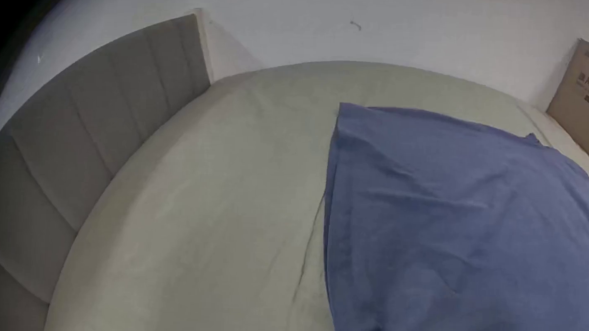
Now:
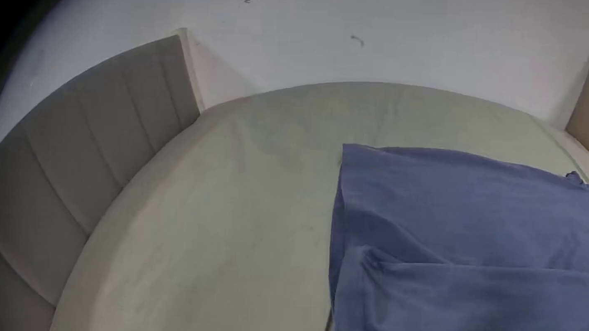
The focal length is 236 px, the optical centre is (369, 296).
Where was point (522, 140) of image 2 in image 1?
[490, 111]
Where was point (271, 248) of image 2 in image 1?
[285, 159]
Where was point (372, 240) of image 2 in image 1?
[354, 155]
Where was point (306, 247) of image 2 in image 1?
[309, 158]
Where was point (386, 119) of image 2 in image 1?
[373, 90]
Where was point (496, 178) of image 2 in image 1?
[454, 130]
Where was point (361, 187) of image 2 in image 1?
[349, 129]
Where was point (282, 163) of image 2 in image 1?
[291, 115]
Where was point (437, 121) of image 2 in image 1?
[416, 93]
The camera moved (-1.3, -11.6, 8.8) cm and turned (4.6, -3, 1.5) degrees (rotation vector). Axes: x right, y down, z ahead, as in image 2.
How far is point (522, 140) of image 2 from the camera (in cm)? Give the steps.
Match in image 1: (490, 111)
Lens distortion: too large to triangulate
Depth: about 39.7 cm
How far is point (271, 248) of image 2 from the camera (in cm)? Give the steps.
Match in image 1: (285, 159)
Lens distortion: too large to triangulate
Depth: about 20.7 cm
